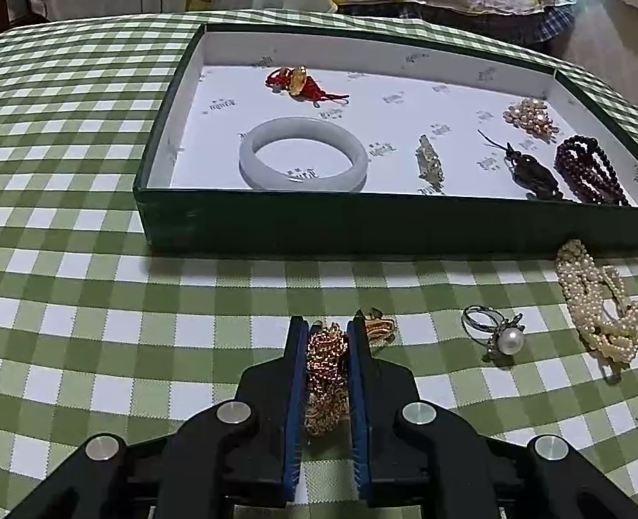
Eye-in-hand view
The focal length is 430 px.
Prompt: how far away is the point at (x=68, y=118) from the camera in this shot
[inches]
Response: 9.4

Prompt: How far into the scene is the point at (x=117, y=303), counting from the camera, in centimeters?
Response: 15.5

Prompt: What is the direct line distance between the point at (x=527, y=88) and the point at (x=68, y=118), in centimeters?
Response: 38.9

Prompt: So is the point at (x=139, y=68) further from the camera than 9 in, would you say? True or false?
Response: True.

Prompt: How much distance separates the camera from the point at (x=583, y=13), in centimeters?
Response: 124.2

